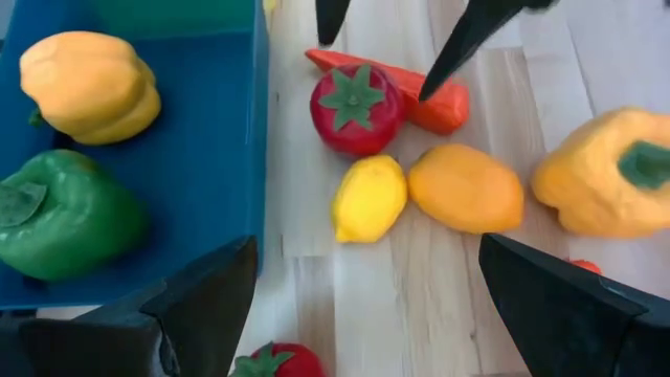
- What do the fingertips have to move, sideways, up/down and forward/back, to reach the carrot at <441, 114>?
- 6.8 centimetres to the right / 2.3 centimetres up / 16.6 centimetres forward.
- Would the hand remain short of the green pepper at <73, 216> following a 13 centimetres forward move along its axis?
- No.
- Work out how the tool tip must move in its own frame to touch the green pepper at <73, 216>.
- 16.5 centimetres to the left / 2.5 centimetres down / 8.3 centimetres forward.
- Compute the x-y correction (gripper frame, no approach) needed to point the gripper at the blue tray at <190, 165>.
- 13.5 centimetres to the left / 2.1 centimetres down.
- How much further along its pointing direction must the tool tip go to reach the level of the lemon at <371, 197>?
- About 11.2 centimetres.
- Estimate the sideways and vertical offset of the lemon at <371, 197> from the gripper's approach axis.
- 1.1 centimetres to the right / 2.4 centimetres down.
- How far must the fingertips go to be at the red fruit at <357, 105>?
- About 13.8 centimetres.
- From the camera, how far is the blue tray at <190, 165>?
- About 28.3 centimetres.
